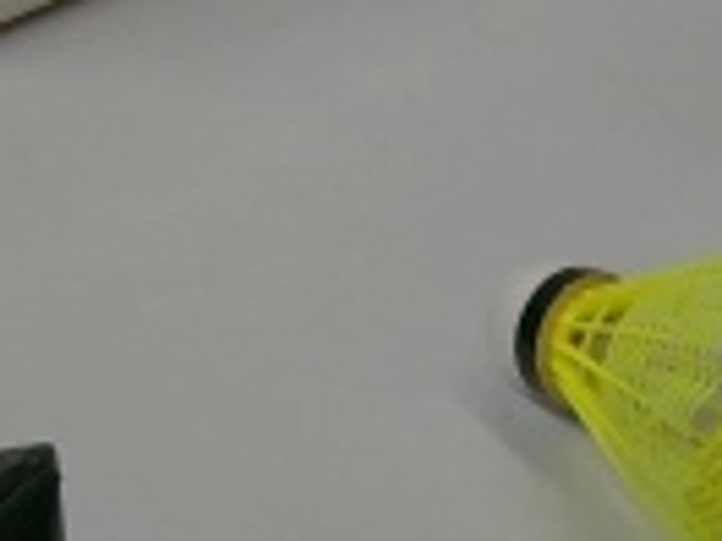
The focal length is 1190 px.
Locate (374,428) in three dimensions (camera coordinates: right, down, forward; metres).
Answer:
(0.003, 0.031, 0.232)

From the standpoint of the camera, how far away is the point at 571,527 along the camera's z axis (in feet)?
0.665

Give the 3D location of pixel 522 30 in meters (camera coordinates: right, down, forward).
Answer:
(0.047, -0.067, 0.339)

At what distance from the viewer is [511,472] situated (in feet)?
0.706

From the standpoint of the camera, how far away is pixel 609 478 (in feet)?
0.687

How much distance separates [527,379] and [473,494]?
24 millimetres

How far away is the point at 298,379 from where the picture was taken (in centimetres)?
24.8

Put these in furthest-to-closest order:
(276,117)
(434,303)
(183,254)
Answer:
(276,117), (183,254), (434,303)

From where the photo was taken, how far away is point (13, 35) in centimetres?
39.2

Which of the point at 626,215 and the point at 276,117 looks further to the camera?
the point at 276,117

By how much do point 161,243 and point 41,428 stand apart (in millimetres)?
60

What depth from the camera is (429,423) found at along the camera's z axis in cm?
23.0

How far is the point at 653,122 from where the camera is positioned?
29.2 centimetres

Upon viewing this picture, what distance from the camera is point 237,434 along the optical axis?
238 millimetres

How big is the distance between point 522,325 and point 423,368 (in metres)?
0.032

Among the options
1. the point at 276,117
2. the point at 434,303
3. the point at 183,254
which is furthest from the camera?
the point at 276,117

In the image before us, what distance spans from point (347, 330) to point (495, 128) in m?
0.078

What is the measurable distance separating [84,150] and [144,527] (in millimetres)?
137

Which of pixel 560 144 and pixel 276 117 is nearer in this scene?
pixel 560 144

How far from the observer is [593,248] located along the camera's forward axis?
0.259m

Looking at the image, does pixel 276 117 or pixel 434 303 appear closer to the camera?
pixel 434 303

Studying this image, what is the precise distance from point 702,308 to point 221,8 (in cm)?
24.0

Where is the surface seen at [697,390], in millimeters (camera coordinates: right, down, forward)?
(51, 18, 175)
